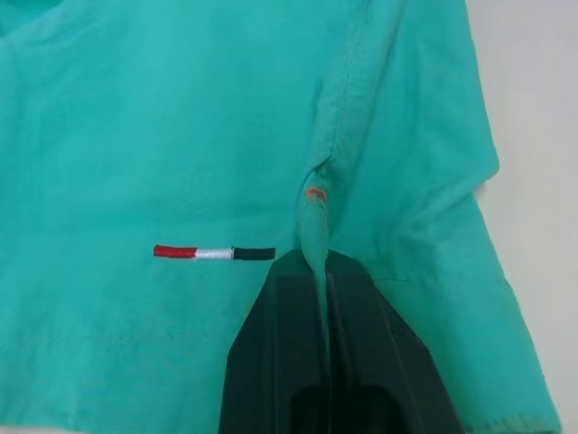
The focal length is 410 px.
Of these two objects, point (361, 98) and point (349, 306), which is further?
point (361, 98)

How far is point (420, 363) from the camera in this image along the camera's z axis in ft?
0.207

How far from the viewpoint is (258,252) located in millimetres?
105

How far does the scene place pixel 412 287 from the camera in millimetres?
93

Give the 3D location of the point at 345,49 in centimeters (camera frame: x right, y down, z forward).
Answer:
(1.6, -4.6, 11.5)

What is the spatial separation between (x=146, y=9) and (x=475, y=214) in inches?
4.69

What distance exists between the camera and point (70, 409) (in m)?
0.095

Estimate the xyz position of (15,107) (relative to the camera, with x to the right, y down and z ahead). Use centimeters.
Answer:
(-9.0, -3.6, 13.3)

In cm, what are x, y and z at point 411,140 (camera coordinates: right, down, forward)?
(3.1, -1.9, 10.6)

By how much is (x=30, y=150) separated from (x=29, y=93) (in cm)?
2.1

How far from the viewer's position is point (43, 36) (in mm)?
138

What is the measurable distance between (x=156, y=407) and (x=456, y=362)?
0.066 m

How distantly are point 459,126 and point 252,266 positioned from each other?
6.3 centimetres

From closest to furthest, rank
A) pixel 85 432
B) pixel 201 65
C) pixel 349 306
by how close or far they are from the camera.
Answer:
pixel 349 306, pixel 85 432, pixel 201 65

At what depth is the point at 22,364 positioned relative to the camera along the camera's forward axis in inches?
4.02

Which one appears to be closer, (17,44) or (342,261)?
(342,261)

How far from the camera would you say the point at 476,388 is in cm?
7.9

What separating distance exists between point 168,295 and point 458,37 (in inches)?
4.07

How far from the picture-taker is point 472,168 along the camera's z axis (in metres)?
0.100

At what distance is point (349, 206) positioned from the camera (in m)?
0.104

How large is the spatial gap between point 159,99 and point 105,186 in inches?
1.22

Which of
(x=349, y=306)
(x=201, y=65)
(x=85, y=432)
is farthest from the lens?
(x=201, y=65)
